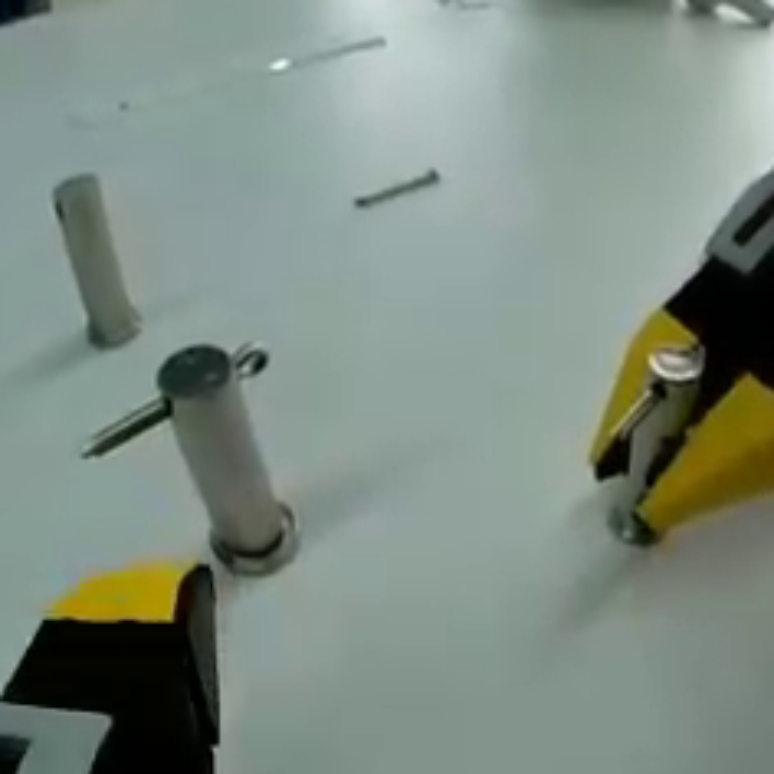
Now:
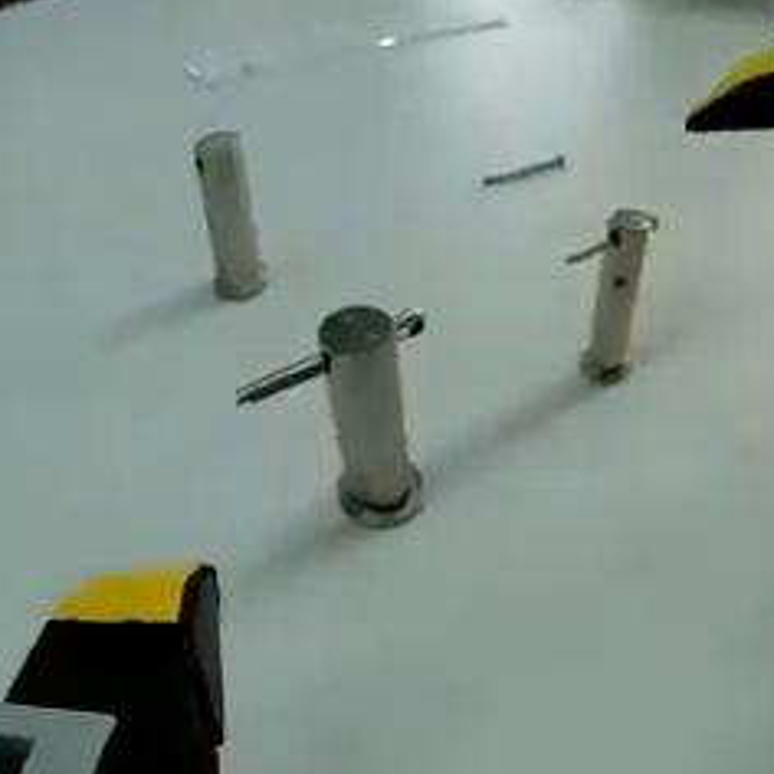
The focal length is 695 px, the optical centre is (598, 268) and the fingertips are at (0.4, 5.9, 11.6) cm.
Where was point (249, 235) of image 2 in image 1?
[116, 279]
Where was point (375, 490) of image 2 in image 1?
[244, 535]
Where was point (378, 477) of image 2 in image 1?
[245, 521]
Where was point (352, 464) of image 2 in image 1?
[216, 510]
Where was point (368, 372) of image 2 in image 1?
[212, 414]
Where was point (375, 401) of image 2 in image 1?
[224, 444]
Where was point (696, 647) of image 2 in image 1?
[598, 674]
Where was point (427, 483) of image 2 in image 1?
[301, 522]
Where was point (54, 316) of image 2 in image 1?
out of view
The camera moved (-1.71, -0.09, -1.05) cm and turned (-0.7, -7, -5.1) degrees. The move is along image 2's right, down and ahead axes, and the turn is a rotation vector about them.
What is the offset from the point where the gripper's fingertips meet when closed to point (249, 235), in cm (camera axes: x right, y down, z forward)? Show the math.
Same point in image 1: (116, 279)
Lens distortion: too large to triangulate
Depth by eye ≈ 24.7 cm
Right of the camera ≈ -13.7 cm
Down from the camera ≈ -1.3 cm
Offset = (right, down, depth) − fingertips = (-13.7, -1.3, 24.7) − (0.4, 5.9, 11.6) = (-14.1, -7.2, 13.1) cm
Between the fingers? no
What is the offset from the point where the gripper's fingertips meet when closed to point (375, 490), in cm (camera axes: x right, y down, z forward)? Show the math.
Same point in image 1: (244, 535)
Lens distortion: too large to triangulate
Depth by eye ≈ 17.7 cm
Right of the camera ≈ -6.1 cm
Down from the camera ≈ 6.1 cm
Offset = (right, down, depth) − fingertips = (-6.1, 6.1, 17.7) − (0.4, 5.9, 11.6) = (-6.5, 0.2, 6.1) cm
Between the fingers? no
